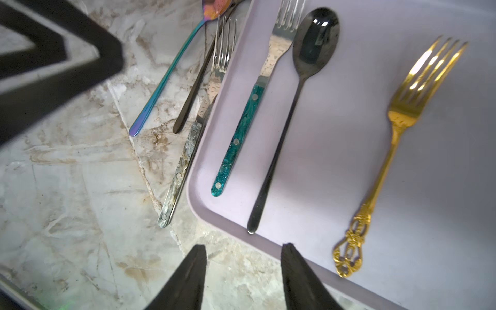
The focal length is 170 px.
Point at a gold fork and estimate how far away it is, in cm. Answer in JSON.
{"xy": [412, 96], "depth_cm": 15.5}
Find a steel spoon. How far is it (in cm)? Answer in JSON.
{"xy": [317, 33], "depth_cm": 15.7}
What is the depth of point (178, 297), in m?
0.06
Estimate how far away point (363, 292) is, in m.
0.16
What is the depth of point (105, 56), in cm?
9.0
